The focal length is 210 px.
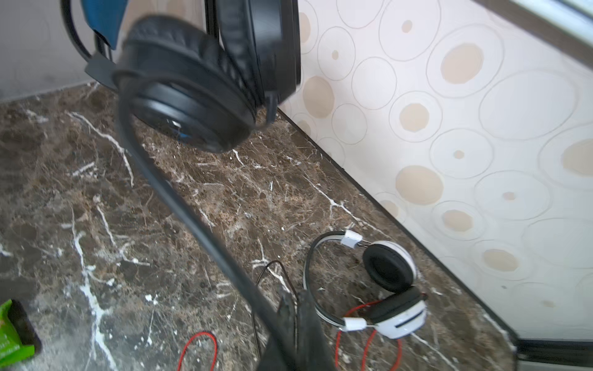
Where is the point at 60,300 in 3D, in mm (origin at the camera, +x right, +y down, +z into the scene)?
(-343, 160, 302)

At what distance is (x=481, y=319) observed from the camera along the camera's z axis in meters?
0.48

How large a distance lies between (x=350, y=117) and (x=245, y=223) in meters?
0.36

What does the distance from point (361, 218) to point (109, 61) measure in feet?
1.68

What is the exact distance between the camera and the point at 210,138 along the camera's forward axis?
0.15 m

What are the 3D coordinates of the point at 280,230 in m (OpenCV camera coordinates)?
(-0.033, 0.097, 0.451)

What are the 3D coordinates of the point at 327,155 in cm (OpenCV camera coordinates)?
(9.6, -7.8, 63.9)

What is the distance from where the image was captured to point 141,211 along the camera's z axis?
39.2 cm

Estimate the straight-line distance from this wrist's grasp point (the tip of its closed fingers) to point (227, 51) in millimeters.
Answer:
142

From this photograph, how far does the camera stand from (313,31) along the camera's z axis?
49.6 centimetres

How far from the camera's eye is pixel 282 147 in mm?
575

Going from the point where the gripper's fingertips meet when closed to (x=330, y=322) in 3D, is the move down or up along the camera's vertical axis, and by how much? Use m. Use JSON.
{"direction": "down", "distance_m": 0.181}

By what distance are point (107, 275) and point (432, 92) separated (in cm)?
64.0

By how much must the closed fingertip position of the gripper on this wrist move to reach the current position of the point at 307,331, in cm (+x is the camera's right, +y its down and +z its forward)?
(0.5, -0.5, -2.6)

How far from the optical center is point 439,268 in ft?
1.70

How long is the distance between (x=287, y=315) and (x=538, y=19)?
45.8 centimetres

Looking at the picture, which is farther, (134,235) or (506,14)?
(134,235)

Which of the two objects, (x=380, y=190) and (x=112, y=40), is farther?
(x=380, y=190)

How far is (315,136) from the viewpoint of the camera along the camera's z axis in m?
0.64

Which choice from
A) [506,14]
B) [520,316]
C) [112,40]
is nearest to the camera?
[112,40]

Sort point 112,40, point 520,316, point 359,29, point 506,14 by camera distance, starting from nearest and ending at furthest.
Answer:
point 112,40 < point 506,14 < point 359,29 < point 520,316

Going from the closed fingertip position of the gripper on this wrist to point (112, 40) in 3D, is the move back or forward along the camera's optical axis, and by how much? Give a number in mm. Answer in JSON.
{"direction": "forward", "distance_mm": 96}

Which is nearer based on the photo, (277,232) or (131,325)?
(131,325)

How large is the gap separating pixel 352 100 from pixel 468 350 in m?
0.57

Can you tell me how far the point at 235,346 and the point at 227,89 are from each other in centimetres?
36.2

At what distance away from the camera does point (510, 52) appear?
30.9 centimetres

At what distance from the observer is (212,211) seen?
43.0 cm
